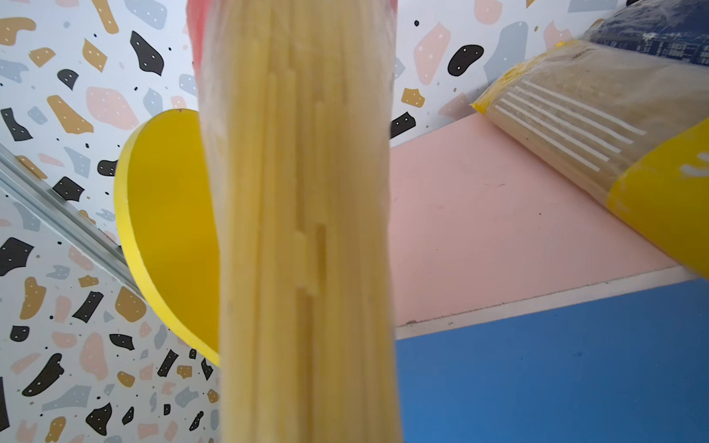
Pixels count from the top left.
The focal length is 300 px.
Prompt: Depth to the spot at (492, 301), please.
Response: The depth is 0.160m.

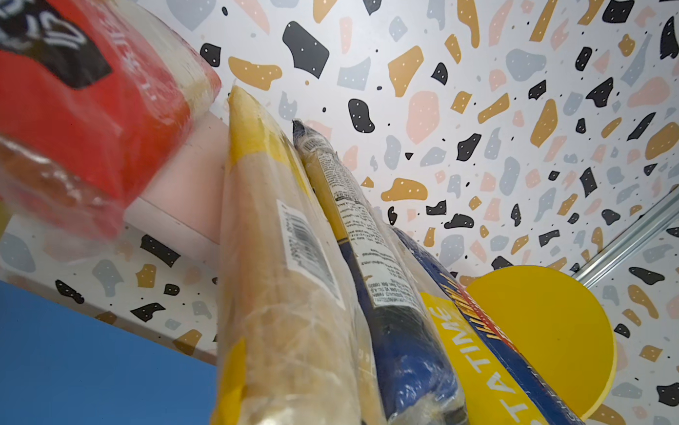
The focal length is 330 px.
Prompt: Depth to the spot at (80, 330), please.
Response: The depth is 0.332m.

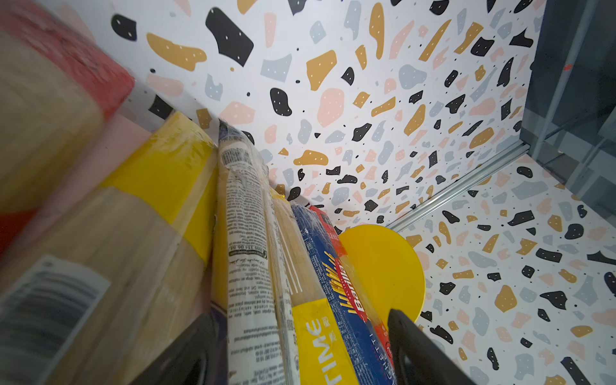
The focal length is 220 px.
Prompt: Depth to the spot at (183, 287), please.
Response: The depth is 0.127m.

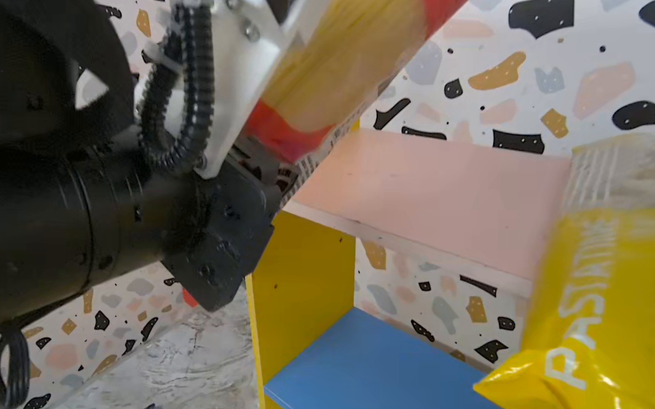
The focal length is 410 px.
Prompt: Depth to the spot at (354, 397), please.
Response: The depth is 0.506m.

